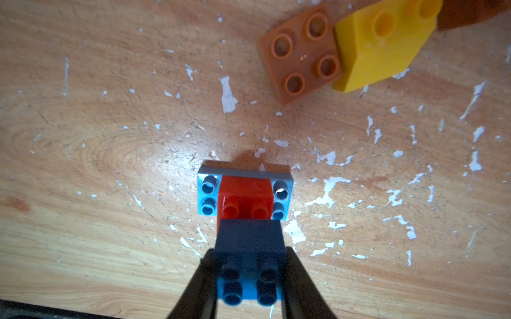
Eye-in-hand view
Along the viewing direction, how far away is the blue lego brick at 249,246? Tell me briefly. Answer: I'd say 7.9 centimetres.
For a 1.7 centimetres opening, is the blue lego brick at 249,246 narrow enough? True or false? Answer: false
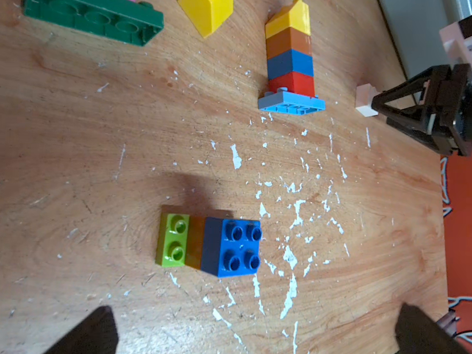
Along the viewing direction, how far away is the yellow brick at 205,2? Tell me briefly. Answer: I'd say 20.2 centimetres.
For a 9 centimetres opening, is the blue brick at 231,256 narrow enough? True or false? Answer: true
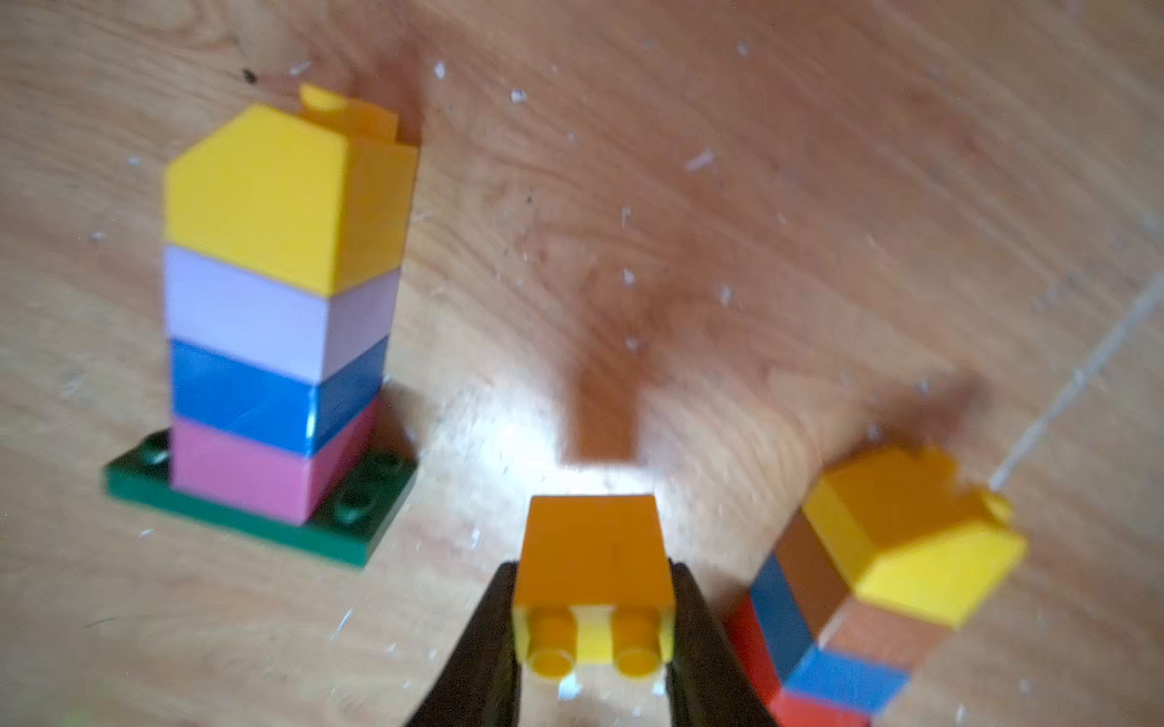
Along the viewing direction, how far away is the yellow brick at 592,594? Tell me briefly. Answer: I'd say 7.9 centimetres.
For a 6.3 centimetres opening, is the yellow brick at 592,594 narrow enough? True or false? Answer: true
